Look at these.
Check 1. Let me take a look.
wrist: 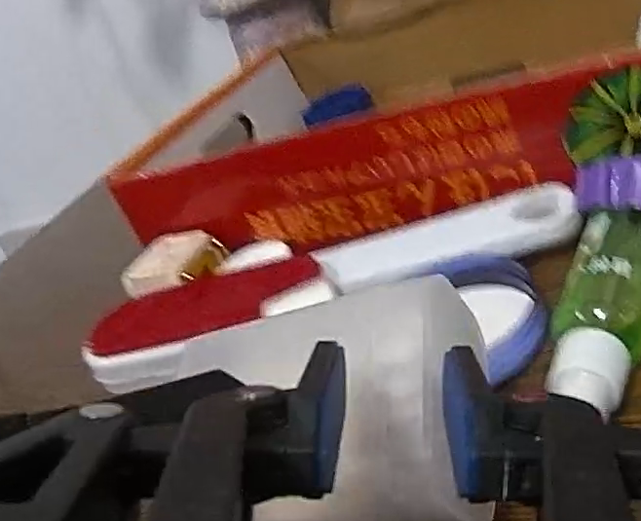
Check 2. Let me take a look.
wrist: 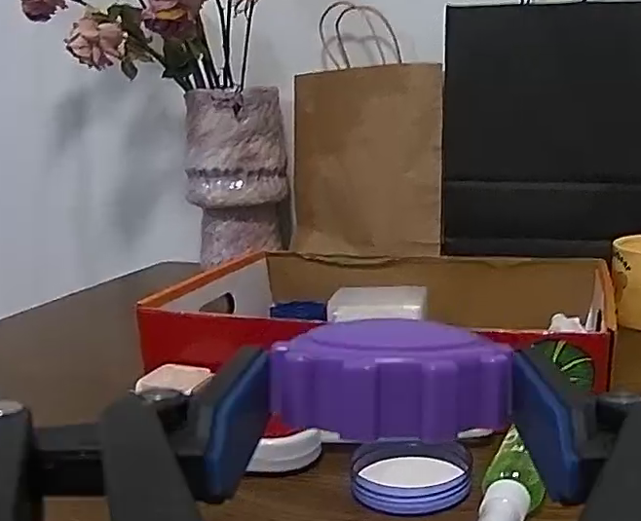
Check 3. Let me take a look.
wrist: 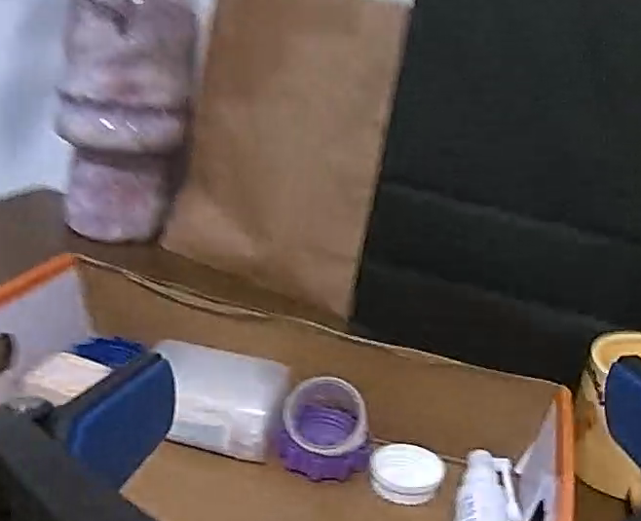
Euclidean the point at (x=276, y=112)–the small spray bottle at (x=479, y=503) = 0.389 metres
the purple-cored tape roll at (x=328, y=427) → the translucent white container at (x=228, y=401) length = 0.058 metres
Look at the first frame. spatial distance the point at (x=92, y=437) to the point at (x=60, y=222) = 0.630 metres
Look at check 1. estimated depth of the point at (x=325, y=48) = 0.553 metres
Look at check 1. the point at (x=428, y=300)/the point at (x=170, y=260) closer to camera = The point at (x=428, y=300)
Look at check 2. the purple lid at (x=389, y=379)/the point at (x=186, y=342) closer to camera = The purple lid at (x=389, y=379)
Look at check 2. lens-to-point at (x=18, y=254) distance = 1.216 metres
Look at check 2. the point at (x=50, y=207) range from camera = 1.166 metres
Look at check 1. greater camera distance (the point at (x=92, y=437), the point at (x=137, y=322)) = The point at (x=137, y=322)
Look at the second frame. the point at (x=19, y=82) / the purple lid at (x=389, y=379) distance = 1.196 metres
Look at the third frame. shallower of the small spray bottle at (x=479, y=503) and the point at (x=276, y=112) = The small spray bottle at (x=479, y=503)
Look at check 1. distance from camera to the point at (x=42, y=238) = 0.648 metres
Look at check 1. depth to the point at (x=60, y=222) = 0.673 metres
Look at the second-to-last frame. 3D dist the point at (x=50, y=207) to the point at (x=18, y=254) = 0.125 metres
